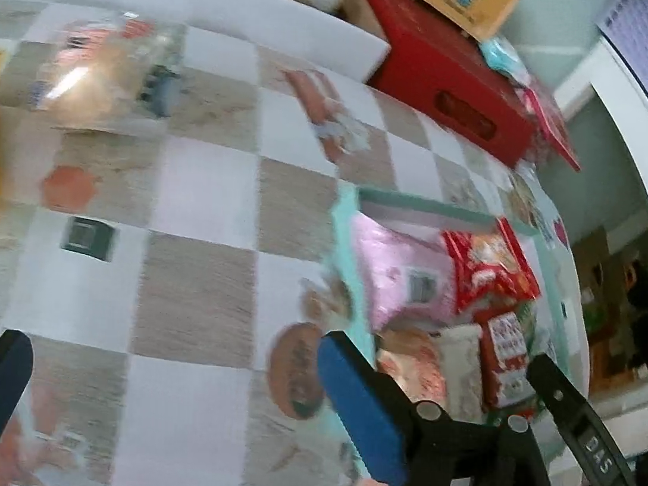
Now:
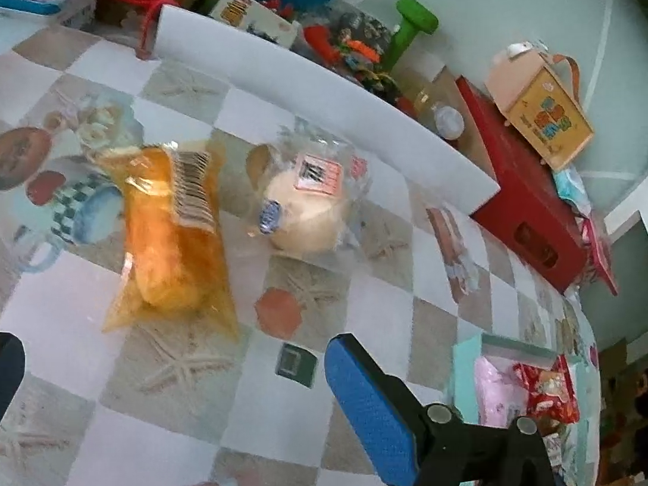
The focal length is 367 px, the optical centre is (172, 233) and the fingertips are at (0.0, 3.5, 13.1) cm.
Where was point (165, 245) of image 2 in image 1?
out of view
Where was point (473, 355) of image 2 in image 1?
[349, 213]
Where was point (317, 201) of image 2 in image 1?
[76, 67]
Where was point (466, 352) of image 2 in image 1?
[343, 213]
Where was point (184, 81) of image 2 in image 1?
[1, 11]
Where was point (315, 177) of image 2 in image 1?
[77, 46]
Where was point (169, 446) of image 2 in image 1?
out of view
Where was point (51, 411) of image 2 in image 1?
out of view
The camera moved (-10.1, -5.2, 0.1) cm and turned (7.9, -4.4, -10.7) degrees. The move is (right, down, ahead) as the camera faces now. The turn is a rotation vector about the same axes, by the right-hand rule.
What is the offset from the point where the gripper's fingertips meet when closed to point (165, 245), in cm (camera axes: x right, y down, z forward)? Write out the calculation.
In image 1: out of view, so can't triangulate
Depth: about 15.7 cm
Right of the camera = (x - centre x) * depth / focal length = (165 - 172) * 15.7 / 367 = -0.3 cm
Down from the camera = (y - centre y) * depth / focal length = (245 - 233) * 15.7 / 367 = 0.5 cm
From the fingertips = (right, down, depth) - fingertips = (-0.3, 0.5, 15.7) - (0.0, 3.5, 13.1) = (-0.3, -3.0, 2.6) cm
Would closing now pinch that exact spot? no
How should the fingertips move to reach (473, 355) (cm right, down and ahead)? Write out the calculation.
In image 1: (349, 213)
Lens distortion: too large to triangulate
Depth: about 18.6 cm
Right of the camera: about 21.7 cm
Down from the camera: about 8.7 cm
From the fingertips = (right, down, depth) - fingertips = (21.7, 8.7, 18.6) - (0.0, 3.5, 13.1) = (21.7, 5.2, 5.5) cm
Would closing now pinch that exact spot? no
